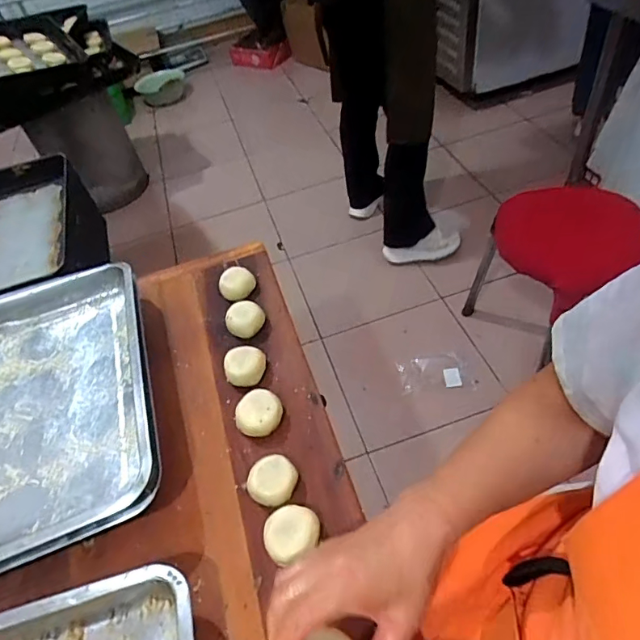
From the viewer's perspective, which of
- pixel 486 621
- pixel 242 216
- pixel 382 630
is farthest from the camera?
pixel 242 216

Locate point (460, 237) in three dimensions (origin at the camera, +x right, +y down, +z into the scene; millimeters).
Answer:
(460, -272, 1580)

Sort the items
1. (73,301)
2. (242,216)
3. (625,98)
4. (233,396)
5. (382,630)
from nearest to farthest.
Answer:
(382,630), (233,396), (73,301), (625,98), (242,216)

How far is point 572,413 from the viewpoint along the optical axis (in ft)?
1.317

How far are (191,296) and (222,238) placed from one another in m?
1.200

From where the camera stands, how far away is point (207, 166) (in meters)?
2.248

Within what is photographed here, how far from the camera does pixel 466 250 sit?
1.571 m

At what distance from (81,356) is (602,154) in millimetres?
1392

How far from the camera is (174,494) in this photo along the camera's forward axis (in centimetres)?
53.8

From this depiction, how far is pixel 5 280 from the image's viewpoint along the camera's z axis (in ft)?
2.804

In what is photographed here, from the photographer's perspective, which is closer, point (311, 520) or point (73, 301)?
point (311, 520)

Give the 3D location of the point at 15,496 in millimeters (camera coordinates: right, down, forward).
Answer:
(-334, 194, 529)

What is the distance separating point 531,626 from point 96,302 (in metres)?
0.661

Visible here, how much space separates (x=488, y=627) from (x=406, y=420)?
31.41 inches

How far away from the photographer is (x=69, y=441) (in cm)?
56.4

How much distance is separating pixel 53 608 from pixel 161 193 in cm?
210.4

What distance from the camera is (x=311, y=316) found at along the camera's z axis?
1.616 m

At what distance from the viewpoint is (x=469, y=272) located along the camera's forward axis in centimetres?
159.0

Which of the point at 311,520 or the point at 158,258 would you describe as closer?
the point at 311,520

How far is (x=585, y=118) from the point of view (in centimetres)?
149.9

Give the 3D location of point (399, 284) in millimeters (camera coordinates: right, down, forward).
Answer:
(269, -122, 1627)

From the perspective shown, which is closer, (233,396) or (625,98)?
(233,396)

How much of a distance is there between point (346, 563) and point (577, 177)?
177.3 cm
